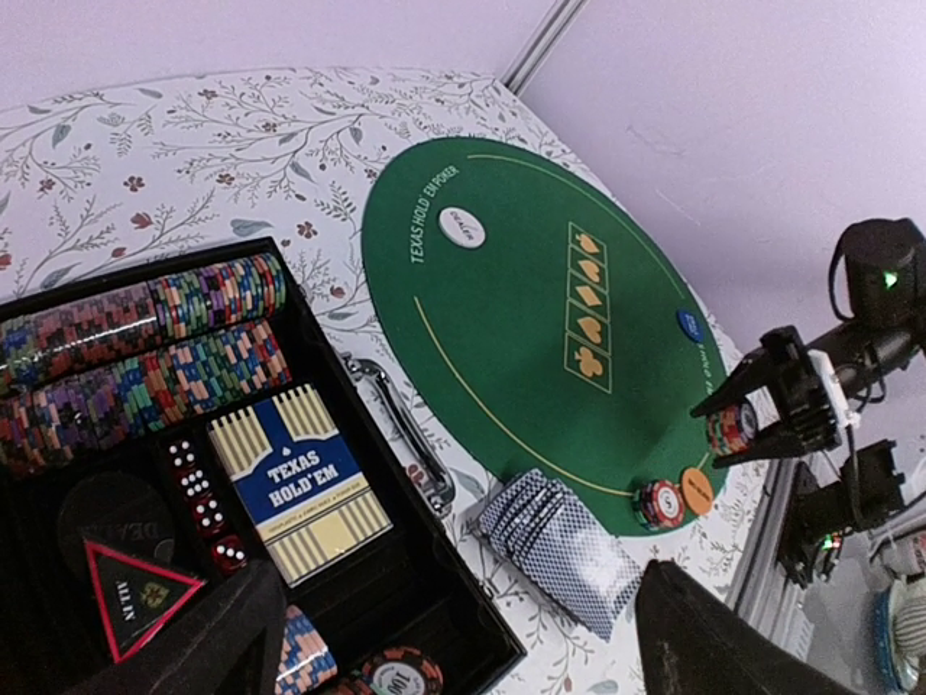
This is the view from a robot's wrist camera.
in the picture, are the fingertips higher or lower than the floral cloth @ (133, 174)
lower

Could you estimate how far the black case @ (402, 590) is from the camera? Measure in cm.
about 24.5cm

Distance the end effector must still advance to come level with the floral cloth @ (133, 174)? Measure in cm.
about 26.5cm

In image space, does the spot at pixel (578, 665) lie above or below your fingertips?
below

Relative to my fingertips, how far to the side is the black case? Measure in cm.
left 3.1cm

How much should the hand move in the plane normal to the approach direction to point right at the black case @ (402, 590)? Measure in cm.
left 3.1cm / down 14.1cm

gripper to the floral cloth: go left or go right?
left

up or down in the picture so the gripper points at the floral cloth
up

